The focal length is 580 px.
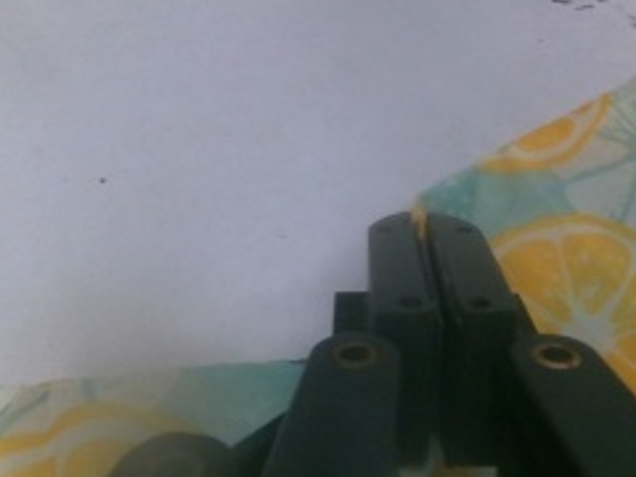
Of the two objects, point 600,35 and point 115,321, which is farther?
point 600,35

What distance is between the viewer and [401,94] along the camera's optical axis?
141 millimetres

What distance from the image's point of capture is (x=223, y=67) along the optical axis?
15.2 centimetres

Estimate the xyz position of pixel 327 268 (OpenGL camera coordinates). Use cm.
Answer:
(0.2, -0.6, -12.0)

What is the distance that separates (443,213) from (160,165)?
7.0 centimetres

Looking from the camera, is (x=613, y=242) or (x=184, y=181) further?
(x=184, y=181)

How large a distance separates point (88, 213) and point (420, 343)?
0.289 feet

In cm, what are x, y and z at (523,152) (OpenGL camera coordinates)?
(4.6, 1.9, -12.4)

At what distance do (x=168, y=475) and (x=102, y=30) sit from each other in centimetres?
14.0

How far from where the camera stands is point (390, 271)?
0.08 m

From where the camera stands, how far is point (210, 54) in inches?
6.08

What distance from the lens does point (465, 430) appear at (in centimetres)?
7.7

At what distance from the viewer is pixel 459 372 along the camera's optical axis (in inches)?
2.94

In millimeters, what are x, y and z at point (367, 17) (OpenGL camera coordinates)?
(14, 61, -157)

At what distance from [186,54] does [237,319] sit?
0.255 ft

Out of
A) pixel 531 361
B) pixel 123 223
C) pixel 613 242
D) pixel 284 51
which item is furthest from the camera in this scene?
pixel 284 51

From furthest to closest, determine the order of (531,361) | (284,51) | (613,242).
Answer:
1. (284,51)
2. (613,242)
3. (531,361)

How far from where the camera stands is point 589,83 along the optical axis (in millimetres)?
137

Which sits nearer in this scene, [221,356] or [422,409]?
[422,409]

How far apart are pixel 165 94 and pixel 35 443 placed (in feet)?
0.30

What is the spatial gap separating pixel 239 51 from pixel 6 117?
6.0 centimetres

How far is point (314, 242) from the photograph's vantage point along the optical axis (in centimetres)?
12.3

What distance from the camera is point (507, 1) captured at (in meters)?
0.15
